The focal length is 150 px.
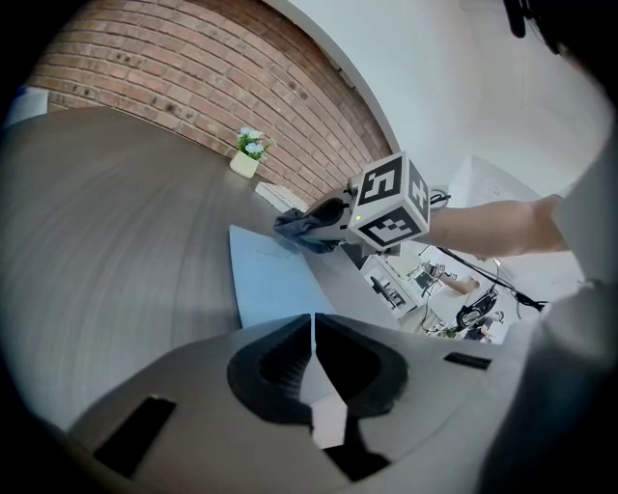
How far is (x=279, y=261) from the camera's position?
0.248 meters

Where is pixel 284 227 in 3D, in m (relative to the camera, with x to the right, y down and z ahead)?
(-0.046, -0.031, 0.254)

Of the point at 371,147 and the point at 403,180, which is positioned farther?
the point at 371,147

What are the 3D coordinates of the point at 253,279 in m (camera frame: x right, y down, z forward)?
(-0.075, 0.046, 0.183)

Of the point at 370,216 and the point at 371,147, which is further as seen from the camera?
the point at 371,147

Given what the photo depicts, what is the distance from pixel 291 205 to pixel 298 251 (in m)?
0.237

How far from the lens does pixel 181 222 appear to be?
16.8 cm

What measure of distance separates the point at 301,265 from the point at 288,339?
0.210 metres

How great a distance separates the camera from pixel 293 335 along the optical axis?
8.0cm

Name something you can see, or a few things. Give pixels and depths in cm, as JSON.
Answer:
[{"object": "notebook", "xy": [270, 281], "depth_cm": 20.0}, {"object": "cloth", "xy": [300, 230], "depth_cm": 23.5}]

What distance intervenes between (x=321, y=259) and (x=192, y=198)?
33.1cm

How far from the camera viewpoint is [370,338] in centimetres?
6.1

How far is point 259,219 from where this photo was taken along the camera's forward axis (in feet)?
1.104

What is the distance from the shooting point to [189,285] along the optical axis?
12.4cm

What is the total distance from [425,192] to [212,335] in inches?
10.34

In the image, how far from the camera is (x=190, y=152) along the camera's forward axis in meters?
0.347

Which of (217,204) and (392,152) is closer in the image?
(217,204)

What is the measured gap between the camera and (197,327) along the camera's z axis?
0.101 metres
